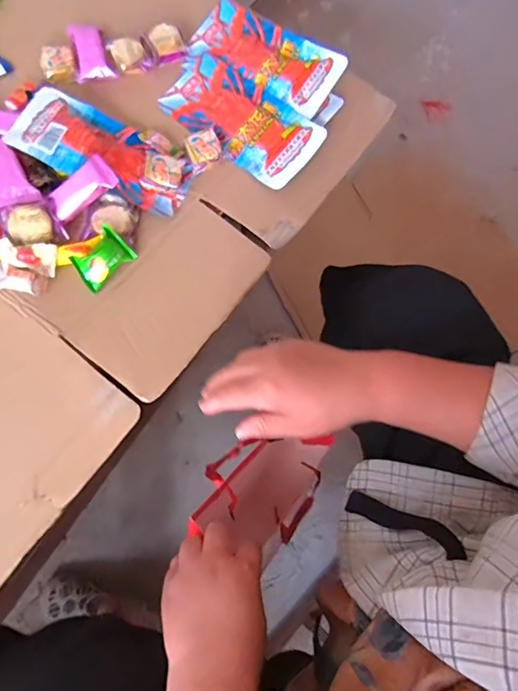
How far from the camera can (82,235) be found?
0.50 meters

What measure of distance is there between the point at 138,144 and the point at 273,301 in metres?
0.52

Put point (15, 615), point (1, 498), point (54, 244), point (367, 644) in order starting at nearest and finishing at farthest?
point (367, 644), point (1, 498), point (54, 244), point (15, 615)

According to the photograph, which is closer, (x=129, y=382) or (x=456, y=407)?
(x=456, y=407)

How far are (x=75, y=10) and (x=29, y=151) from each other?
0.27 m

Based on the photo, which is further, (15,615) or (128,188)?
(15,615)

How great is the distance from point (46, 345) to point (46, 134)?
24.0 cm

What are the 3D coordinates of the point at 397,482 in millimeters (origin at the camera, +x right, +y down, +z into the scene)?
(143, 141, 483)

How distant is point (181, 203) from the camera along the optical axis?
21.37 inches

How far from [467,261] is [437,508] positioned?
0.74 meters

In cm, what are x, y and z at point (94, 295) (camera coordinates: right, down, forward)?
(-17.1, -5.2, 48.9)

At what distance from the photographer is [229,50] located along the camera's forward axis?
2.026ft

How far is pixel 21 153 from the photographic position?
0.52 m

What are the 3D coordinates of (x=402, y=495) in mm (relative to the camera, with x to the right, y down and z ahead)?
(147, 153, 480)

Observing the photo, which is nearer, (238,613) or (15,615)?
(238,613)

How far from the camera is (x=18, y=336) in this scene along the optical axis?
18.35 inches

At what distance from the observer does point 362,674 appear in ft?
1.13

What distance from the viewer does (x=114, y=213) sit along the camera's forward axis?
1.647 feet

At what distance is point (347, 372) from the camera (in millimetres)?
391

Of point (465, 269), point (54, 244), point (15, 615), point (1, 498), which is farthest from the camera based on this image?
point (465, 269)

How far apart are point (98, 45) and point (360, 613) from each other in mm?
695

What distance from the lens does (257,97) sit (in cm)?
58.3

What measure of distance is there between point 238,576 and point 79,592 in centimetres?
52.7
